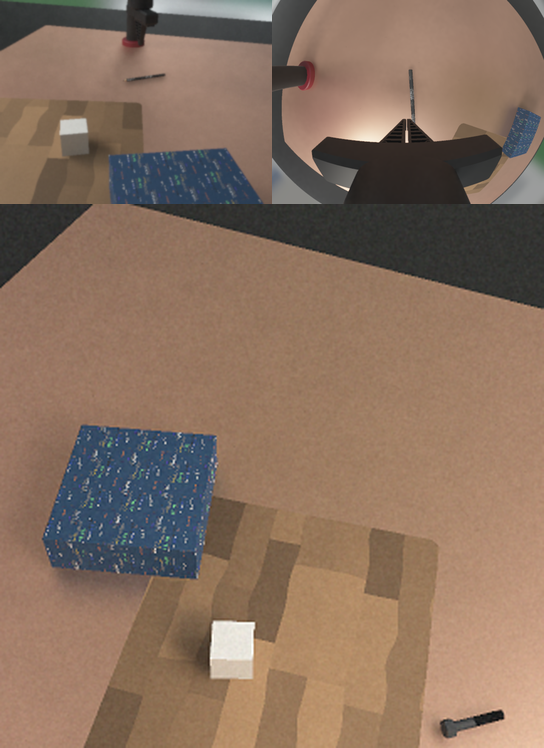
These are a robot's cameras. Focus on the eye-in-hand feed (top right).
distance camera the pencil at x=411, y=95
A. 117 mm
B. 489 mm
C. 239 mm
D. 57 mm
C
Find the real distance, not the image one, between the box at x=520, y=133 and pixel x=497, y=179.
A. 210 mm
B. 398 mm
B
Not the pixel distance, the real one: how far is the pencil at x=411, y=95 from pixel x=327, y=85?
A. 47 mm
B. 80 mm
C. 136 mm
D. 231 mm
D
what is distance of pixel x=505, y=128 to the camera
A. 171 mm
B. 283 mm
B
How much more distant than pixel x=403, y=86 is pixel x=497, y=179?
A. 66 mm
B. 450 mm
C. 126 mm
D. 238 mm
C
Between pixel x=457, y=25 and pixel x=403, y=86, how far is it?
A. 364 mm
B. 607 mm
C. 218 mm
C
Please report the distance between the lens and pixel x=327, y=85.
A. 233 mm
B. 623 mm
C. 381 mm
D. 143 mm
A
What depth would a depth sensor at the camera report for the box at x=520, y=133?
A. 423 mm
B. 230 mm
B
